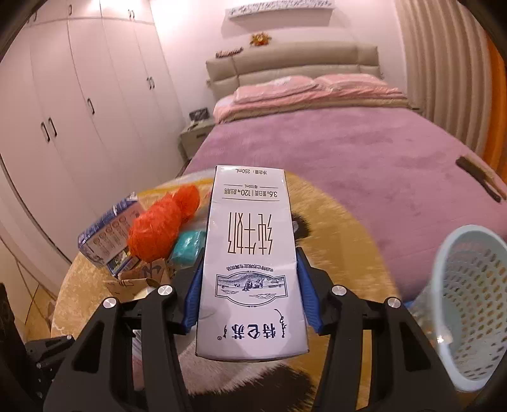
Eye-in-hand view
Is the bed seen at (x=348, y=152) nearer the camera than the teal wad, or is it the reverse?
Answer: Pretty sure it's the teal wad.
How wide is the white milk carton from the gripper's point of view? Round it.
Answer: I'd estimate 5 cm.
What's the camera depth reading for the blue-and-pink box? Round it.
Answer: The depth is 23 cm.
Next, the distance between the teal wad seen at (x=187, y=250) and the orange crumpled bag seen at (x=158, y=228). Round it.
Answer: roughly 5 cm
